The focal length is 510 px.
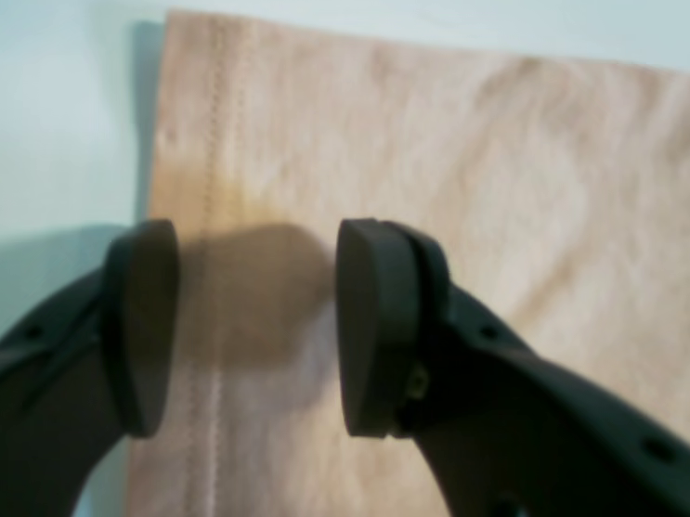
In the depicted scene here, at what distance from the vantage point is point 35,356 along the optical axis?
0.209 ft

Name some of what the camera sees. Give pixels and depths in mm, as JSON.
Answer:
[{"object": "T-shirt", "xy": [501, 252], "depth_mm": 131}]

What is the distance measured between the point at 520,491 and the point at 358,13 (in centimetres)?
11.5

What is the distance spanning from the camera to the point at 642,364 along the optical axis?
0.137 m

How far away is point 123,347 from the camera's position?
2.93 inches

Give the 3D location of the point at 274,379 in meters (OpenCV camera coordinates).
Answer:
(-0.016, 0.027, 0.113)

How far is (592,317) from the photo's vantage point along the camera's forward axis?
0.135m

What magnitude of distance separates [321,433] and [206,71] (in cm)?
8.9

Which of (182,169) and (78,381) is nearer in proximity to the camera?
(78,381)

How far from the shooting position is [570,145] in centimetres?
13.9

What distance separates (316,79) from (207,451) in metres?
0.091

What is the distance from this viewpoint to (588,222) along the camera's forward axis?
138mm

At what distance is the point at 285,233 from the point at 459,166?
47 millimetres

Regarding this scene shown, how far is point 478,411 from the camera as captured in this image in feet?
0.256

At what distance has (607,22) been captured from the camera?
149 mm

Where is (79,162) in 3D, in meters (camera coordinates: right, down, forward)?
(-0.062, -0.022, 0.111)

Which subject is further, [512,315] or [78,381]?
[512,315]
